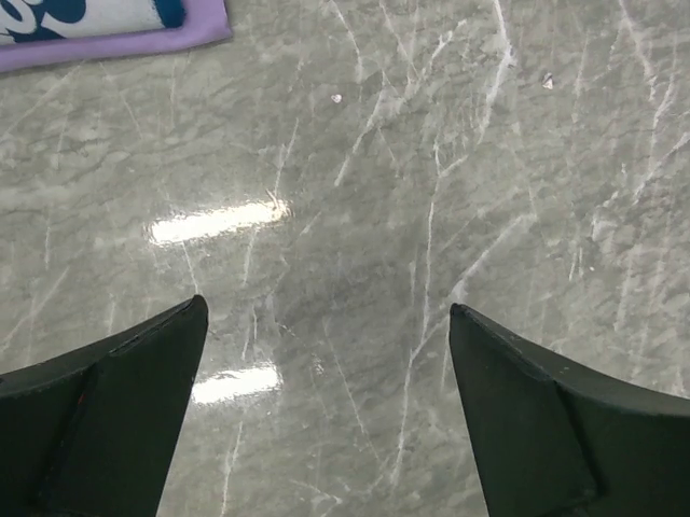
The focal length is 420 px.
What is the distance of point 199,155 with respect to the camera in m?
0.31

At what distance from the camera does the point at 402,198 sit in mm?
333

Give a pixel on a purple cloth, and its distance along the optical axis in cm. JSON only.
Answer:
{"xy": [119, 45], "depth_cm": 28.6}

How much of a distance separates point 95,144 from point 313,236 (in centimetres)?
16.9

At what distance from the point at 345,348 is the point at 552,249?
0.628 ft

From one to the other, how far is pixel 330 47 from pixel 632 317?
0.34 meters

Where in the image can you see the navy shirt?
(77,12)

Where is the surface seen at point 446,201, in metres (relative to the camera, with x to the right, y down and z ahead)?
(0.083, -0.047, 0.338)

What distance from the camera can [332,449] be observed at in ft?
1.10

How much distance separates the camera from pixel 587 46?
0.35 metres

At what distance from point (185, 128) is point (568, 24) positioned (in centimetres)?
32.0

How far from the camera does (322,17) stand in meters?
0.32

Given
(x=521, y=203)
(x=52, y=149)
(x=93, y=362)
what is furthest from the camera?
(x=521, y=203)

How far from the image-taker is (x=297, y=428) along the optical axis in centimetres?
32.9

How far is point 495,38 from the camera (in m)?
0.34

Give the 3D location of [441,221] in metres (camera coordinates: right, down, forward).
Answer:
(0.078, -0.032, 0.338)

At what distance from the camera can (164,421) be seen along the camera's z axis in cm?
11.6

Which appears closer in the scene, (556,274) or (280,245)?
(280,245)

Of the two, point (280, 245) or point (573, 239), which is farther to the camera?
point (573, 239)
